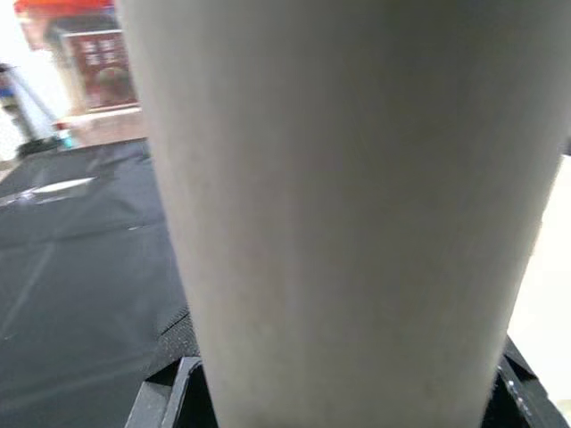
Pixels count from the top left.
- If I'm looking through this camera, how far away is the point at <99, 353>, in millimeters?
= 258
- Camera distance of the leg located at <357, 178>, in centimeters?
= 4.2
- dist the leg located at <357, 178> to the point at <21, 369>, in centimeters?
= 31.1
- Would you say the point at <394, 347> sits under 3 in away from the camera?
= Yep
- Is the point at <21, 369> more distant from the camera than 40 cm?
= Nope
